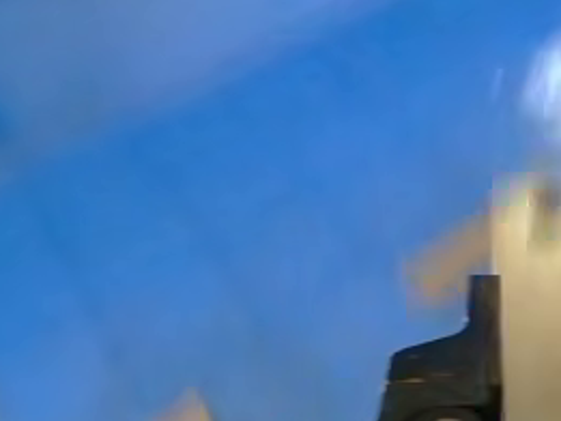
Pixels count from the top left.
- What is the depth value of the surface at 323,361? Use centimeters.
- It's about 23.3 cm away.
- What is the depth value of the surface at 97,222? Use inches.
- Maybe 11.2 in.
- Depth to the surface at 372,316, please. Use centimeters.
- Close to 23.7 cm.
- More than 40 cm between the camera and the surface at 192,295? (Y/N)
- N.
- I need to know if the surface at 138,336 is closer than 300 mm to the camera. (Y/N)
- Y.
